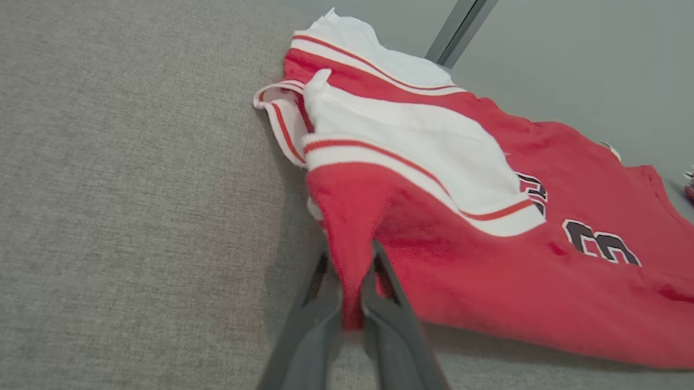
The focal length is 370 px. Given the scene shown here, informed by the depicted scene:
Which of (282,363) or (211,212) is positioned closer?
(282,363)

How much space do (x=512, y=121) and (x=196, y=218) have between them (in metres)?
0.28

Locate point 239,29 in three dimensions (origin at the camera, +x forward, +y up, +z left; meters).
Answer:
(0.285, 0.122, 0.079)

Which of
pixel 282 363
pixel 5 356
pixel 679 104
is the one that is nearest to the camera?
pixel 282 363

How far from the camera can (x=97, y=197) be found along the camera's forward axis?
15.2 cm

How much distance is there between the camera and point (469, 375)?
0.537 feet

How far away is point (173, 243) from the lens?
0.15 meters

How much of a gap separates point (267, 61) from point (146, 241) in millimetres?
163

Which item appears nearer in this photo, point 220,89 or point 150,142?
point 150,142

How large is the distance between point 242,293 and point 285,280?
0.75 inches

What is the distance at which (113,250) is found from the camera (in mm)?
141

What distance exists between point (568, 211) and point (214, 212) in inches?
9.96

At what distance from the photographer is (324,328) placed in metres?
0.07

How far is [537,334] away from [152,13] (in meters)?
0.30

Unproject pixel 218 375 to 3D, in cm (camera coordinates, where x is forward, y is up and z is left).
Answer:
(12.8, -6.4, 4.5)

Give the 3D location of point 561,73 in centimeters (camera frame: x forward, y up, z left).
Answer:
(75.5, 24.9, -43.6)

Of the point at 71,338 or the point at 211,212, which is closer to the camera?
the point at 71,338

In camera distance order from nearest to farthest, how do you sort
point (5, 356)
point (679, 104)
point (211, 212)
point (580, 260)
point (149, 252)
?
1. point (5, 356)
2. point (149, 252)
3. point (211, 212)
4. point (580, 260)
5. point (679, 104)

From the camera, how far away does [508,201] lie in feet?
0.73

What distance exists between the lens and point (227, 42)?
265mm

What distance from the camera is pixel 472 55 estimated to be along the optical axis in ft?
2.40

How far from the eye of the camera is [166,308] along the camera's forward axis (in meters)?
0.14
